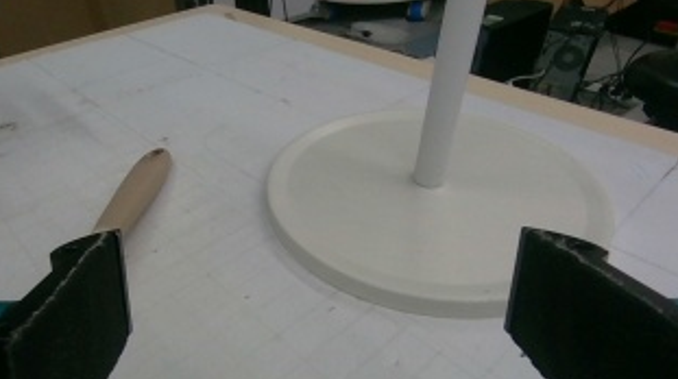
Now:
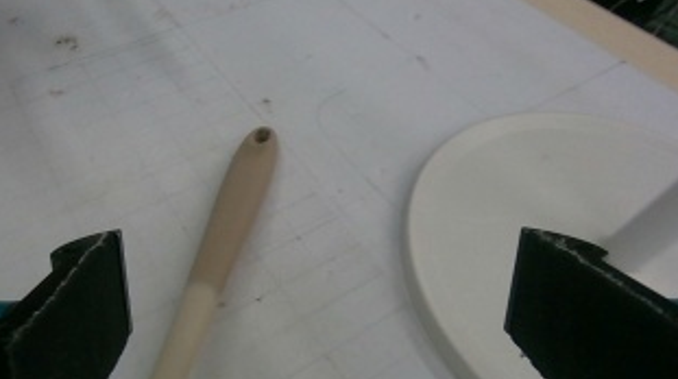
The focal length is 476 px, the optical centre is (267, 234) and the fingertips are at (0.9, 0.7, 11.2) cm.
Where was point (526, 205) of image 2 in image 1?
[359, 163]
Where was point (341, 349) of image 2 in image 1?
[219, 269]
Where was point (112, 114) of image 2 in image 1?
[42, 162]
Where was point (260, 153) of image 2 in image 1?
[154, 160]
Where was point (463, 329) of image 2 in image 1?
[312, 238]
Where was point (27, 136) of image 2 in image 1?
out of view
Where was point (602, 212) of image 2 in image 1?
[409, 157]
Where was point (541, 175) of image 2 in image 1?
[370, 145]
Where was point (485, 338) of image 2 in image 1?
[329, 241]
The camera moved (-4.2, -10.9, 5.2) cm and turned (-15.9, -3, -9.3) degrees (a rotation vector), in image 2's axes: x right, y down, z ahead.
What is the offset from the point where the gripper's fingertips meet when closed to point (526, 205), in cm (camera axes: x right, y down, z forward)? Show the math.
Same point in image 1: (359, 163)
Lens distortion: small
Corrected for the turn = (359, 163) rotated by (15.9, 3, 9.3) degrees = (417, 37)
Disparity in y = 37 - 205 = -168 px
Pixels from centre = 37 - 234 = -197 px
Depth = (focal length · move down - pixels from centre · move ahead) / disparity = (476 · (-10.9) - (-197) · 5.2) / (-168) = (-5188.4 - (-1024.4)) / (-168) = -4164 / (-168) = 24.8 cm
Right of the camera = (x - centre x) · depth / focal length = (526 - 267) · 24.8 / 476 = 13.5 cm
Down from the camera = (y - centre y) · depth / focal length = (205 - 234) · 24.8 / 476 = -1.5 cm
Offset = (right, down, depth) - fingertips = (13.5, -1.5, 24.8) - (0.9, 0.7, 11.2) = (12.6, -2.2, 13.6) cm
Between the fingers? no
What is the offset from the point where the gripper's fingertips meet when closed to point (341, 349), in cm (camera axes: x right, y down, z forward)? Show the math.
Same point in image 1: (219, 269)
Lens distortion: small
Corrected for the turn = (219, 269) rotated by (15.9, 3, 9.3) degrees = (249, 130)
Disparity in y = 130 - 349 = -219 px
Pixels from centre = 130 - 234 = -104 px
Depth = (focal length · move down - pixels from centre · move ahead) / disparity = (476 · (-10.9) - (-104) · 5.2) / (-219) = (-5188.4 - (-540.8)) / (-219) = -4647.6 / (-219) = 21.2 cm
Right of the camera = (x - centre x) · depth / focal length = (341 - 267) · 21.2 / 476 = 3.3 cm
Down from the camera = (y - centre y) · depth / focal length = (349 - 234) · 21.2 / 476 = 5.1 cm
Offset = (right, down, depth) - fingertips = (3.3, 5.1, 21.2) - (0.9, 0.7, 11.2) = (2.4, 4.4, 10.0) cm
Between the fingers? no
